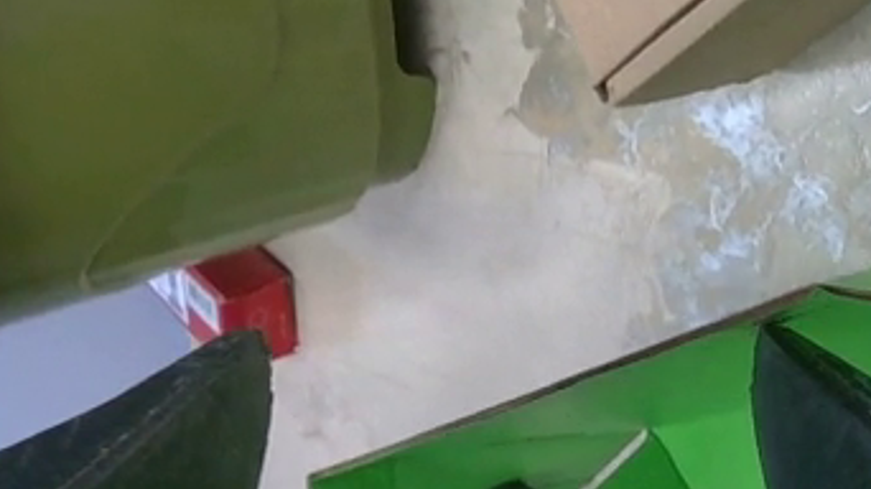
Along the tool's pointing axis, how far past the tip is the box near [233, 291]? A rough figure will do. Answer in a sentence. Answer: The forward distance from the fingertips along the gripper's axis to the box near [233, 291] is 9 in.
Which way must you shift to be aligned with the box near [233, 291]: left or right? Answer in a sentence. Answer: Relative to the gripper, the box near [233, 291] is on the left.
